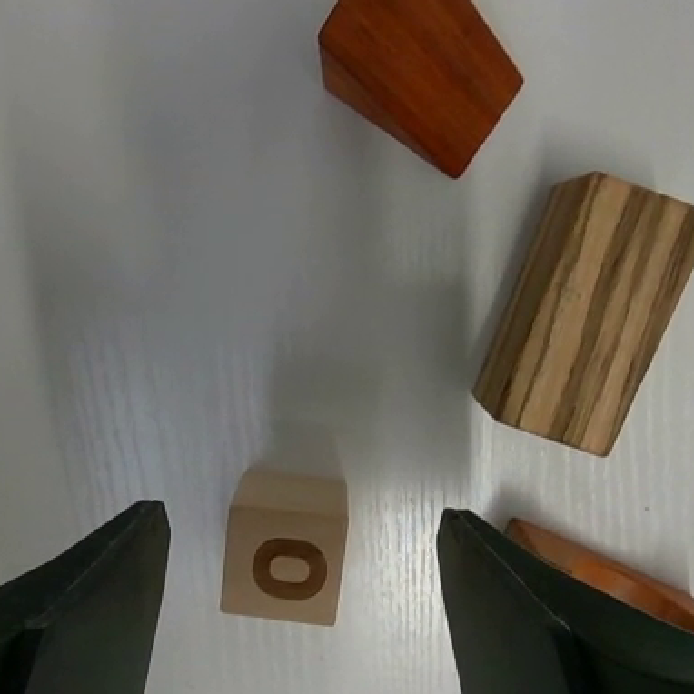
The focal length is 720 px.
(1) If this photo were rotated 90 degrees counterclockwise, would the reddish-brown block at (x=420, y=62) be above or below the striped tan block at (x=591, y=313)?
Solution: Below
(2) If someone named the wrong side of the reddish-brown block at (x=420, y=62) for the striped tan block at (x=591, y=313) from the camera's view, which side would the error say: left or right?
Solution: Left
